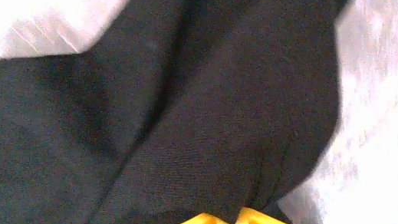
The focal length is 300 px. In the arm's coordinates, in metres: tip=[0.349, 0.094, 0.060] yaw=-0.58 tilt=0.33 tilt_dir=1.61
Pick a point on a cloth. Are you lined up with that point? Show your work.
Cloth: at (216, 82)
Where the gripper would land: (243, 200)
Gap right in the image ≈ -0.013 m
Gap up in the image ≈ 0.042 m
Image right, in the arm's axes = (cos(yaw), sin(yaw)) = (cos(-0.58), sin(-0.58)) = (0.836, -0.548)
Image up, in the arm's axes = (-sin(yaw), cos(yaw)) = (0.548, 0.836)
Move = gap right × image right + gap up × image up = -0.013 × (0.836, -0.548) + 0.042 × (0.548, 0.836) = (0.012, 0.042) m
Goal = tip + move = (0.349, 0.094) + (0.012, 0.042) = (0.361, 0.136) m
Distance to move = √(0.012² + 0.042²) = 0.044 m
Lined up (within 0.02 m)? 0.044 ≥ 0.02, so no
